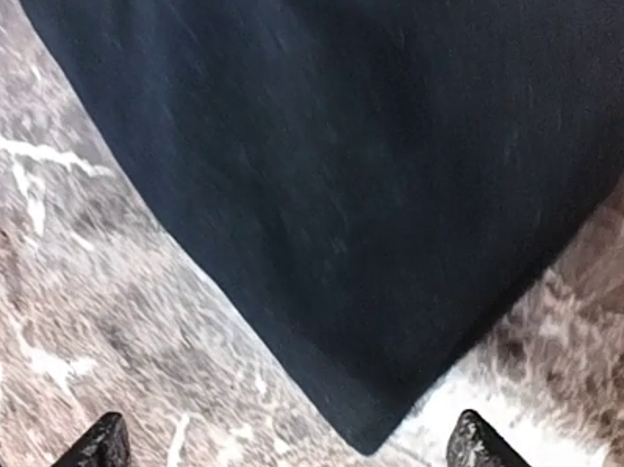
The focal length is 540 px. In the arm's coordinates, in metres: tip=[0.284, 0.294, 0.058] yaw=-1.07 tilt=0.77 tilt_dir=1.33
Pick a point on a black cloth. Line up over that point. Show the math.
Black cloth: at (372, 35)
Where the gripper would land: (382, 382)
Gap right in the picture ≈ -0.002 m
Gap up in the picture ≈ 0.086 m
Picture right, in the arm's axes = (cos(yaw), sin(yaw)) = (cos(-1.07), sin(-1.07)) = (0.480, -0.877)
Picture up, in the arm's axes = (-sin(yaw), cos(yaw)) = (0.877, 0.480)
Move = gap right * picture right + gap up * picture up = -0.002 * (0.480, -0.877) + 0.086 * (0.877, 0.480) = (0.074, 0.043) m
Target = tip + move = (0.284, 0.294) + (0.074, 0.043) = (0.358, 0.337) m
Distance to move = sqrt(0.074^2 + 0.043^2) = 0.086 m
Already lined up (within 0.02 m)? 0.086 >= 0.02, so no
